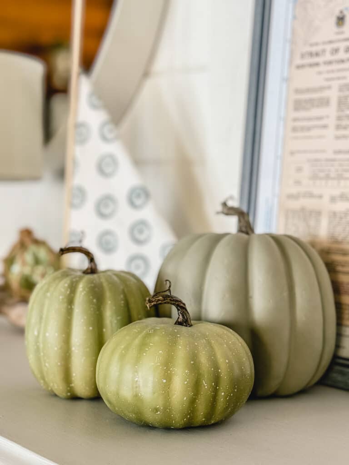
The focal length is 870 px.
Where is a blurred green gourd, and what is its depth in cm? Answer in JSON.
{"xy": [27, 264], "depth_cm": 106.1}
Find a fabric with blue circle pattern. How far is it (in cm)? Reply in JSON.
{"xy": [112, 199], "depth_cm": 105.6}
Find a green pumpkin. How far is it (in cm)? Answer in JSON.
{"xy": [260, 299], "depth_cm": 75.7}
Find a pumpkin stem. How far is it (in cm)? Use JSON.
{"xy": [171, 301], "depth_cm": 70.5}
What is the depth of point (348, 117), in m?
0.835
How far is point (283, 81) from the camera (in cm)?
89.1
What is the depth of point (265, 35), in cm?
90.7
